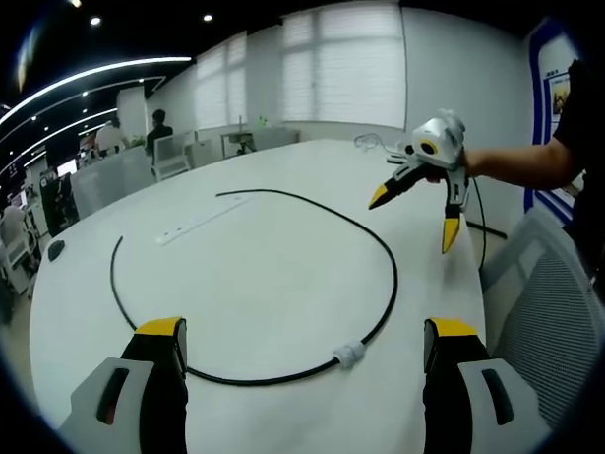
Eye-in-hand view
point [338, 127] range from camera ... 2298 millimetres.
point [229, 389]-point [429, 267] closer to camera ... Point [229, 389].
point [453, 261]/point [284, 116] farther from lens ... Point [284, 116].
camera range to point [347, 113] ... 2170 millimetres.
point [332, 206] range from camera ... 514 millimetres.
